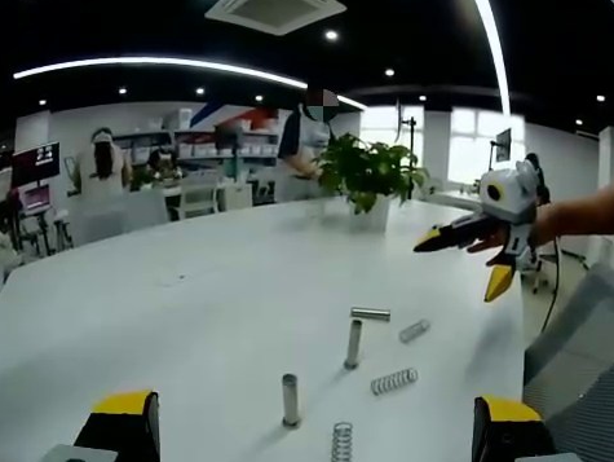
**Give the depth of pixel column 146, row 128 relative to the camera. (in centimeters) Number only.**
419.3

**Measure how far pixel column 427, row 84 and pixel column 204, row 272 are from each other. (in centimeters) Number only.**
515.4

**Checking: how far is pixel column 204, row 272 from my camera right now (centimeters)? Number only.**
53.4

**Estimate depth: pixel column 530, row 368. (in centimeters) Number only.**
25.1

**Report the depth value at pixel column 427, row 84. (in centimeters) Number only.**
416.0

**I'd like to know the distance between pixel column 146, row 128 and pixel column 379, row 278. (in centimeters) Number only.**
522.5

